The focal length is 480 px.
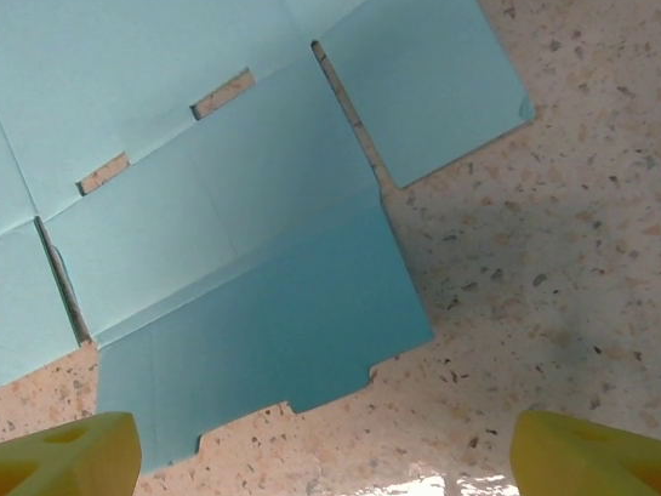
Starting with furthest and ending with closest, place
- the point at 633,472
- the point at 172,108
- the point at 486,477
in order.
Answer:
the point at 172,108
the point at 486,477
the point at 633,472

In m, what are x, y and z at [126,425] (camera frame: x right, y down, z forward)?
(-0.038, 0.033, 0.087)

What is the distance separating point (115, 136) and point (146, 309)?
0.053 meters

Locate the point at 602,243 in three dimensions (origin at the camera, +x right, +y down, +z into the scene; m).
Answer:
(0.061, -0.001, 0.108)

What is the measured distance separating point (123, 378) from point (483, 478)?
0.105 m

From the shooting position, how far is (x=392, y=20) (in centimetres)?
11.9

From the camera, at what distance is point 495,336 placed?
4.49 inches

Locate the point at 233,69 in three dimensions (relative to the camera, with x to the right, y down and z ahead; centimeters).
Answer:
(-2.7, -4.9, 13.0)

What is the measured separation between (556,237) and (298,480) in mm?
91

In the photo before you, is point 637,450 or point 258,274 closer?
point 637,450

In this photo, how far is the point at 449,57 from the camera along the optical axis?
0.116 meters

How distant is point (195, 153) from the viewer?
0.439 ft

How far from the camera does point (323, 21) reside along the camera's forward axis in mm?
123

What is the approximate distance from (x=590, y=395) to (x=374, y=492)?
5.8cm

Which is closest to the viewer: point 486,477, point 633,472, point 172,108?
point 633,472

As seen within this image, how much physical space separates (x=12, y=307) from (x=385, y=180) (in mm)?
127

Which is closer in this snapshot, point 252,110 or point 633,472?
point 633,472

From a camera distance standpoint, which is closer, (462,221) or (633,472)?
(633,472)

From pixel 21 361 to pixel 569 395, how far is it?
0.163m

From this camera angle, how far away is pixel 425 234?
0.388ft

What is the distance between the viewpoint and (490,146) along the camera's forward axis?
0.374 feet

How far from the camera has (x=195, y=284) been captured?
13.5cm

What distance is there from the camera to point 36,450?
0.236 feet
